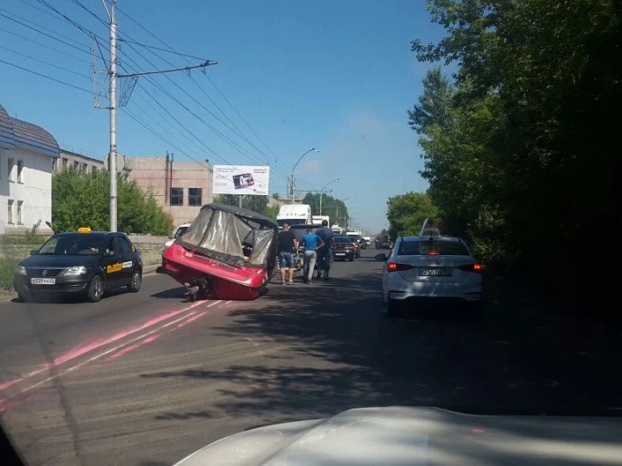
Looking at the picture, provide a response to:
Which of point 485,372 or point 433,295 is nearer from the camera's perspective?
point 485,372

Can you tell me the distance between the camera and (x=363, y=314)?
1336cm

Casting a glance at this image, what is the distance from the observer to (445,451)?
278cm

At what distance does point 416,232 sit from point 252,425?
172 feet

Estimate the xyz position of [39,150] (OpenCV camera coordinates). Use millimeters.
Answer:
(-3185, -965, 8081)

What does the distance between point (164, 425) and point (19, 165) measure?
3.21 meters

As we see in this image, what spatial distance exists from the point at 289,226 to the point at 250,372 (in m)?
12.8

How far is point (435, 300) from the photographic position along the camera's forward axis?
1224cm

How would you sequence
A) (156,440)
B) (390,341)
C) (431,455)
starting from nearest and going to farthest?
(431,455)
(156,440)
(390,341)

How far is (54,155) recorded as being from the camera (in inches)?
391

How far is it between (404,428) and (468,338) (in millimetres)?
7585

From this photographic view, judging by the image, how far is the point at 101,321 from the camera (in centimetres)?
1198

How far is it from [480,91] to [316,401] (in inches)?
748

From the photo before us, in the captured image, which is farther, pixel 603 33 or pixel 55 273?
pixel 55 273

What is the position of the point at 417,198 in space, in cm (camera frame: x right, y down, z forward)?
(1032, -338, 6908)

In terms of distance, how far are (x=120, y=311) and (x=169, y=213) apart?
190 ft

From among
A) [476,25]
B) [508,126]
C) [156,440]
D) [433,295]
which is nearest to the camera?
[156,440]

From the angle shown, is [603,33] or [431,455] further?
[603,33]

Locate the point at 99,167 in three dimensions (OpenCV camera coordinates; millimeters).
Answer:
(-18222, -5659, 59808)

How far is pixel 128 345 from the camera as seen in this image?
952 cm

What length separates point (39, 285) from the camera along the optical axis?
1327 centimetres

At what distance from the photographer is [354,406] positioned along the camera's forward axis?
20.9ft

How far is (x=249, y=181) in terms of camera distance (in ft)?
202
